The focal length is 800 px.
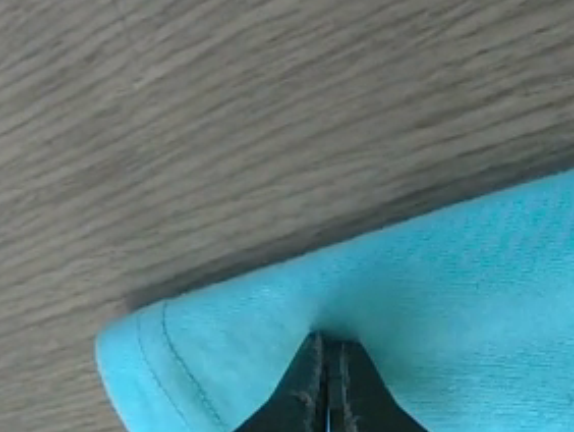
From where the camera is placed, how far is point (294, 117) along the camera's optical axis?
13.6cm

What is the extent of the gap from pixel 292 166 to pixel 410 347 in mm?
39

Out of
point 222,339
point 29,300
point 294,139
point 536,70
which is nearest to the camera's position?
point 536,70

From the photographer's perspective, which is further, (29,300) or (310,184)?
(29,300)

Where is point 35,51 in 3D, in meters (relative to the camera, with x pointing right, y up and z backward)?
(-0.046, 0.030, -0.154)

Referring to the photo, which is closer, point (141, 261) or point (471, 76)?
point (471, 76)

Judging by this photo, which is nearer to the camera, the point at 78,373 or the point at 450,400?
the point at 450,400

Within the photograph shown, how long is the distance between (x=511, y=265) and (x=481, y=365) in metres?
0.022

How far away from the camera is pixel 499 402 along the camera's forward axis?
14.3cm

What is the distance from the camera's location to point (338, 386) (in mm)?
117

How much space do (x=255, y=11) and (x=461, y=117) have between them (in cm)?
3.7

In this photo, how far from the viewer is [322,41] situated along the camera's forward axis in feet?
0.423

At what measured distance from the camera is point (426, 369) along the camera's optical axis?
0.479ft

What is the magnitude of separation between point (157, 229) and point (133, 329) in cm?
2.4

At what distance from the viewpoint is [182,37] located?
0.139m

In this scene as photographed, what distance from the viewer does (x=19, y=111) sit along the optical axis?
0.161 meters

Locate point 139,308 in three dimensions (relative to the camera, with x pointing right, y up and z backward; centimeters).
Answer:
(-3.1, -2.0, -17.0)

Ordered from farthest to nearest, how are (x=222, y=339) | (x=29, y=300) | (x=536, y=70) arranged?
1. (x=29, y=300)
2. (x=222, y=339)
3. (x=536, y=70)

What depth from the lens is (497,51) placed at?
118 mm

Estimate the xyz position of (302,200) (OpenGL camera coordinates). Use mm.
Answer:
(3, 3, -142)

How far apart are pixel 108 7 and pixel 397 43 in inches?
2.07

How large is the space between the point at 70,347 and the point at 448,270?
0.304 feet

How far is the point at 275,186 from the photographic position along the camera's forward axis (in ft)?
0.471
